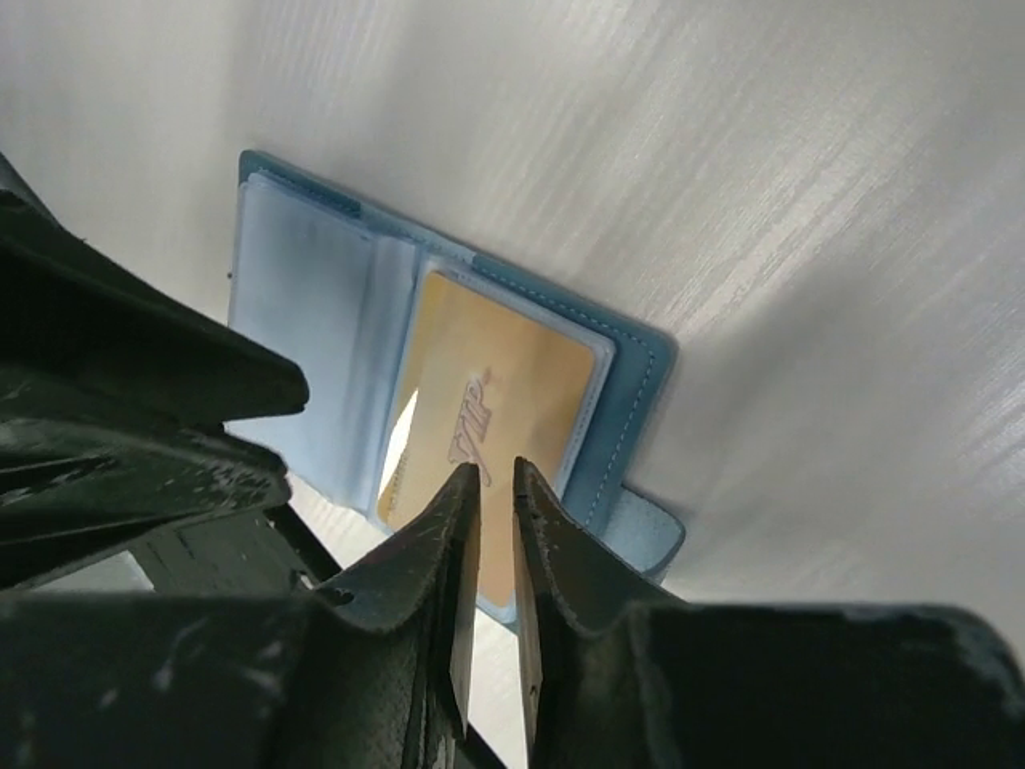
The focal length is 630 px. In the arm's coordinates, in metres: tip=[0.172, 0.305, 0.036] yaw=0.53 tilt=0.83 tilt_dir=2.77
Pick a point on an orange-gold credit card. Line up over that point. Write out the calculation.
Orange-gold credit card: at (492, 385)
Where the gripper would land: (540, 450)
Error right in the image: about -0.014 m
Error up in the image: about 0.015 m
Image right, in the arm's axes = (cos(yaw), sin(yaw)) = (cos(0.53), sin(0.53)) = (0.863, 0.506)
Image up, in the arm's axes = (-sin(yaw), cos(yaw)) = (-0.506, 0.863)
Move = error right * image right + error up * image up = -0.014 * (0.863, 0.506) + 0.015 * (-0.506, 0.863) = (-0.020, 0.006) m
Target = tip + move = (0.172, 0.305) + (-0.020, 0.006) = (0.152, 0.311) m
Distance to move = sqrt((-0.020)^2 + 0.006^2) = 0.021 m
Lined up before the move (within 0.02 m)? 0.021 >= 0.02, so no
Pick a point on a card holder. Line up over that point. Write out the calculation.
Card holder: at (329, 271)
Where the gripper would land: (540, 450)
Error right in the image: about -0.077 m
Error up in the image: about 0.043 m
Image right, in the arm's axes = (cos(yaw), sin(yaw)) = (cos(0.53), sin(0.53)) = (0.863, 0.506)
Image up, in the arm's axes = (-sin(yaw), cos(yaw)) = (-0.506, 0.863)
Move = error right * image right + error up * image up = -0.077 * (0.863, 0.506) + 0.043 * (-0.506, 0.863) = (-0.088, -0.002) m
Target = tip + move = (0.172, 0.305) + (-0.088, -0.002) = (0.084, 0.303) m
Distance to move = sqrt((-0.088)^2 + (-0.002)^2) = 0.088 m
Lined up before the move (within 0.02 m)? 0.088 >= 0.02, so no
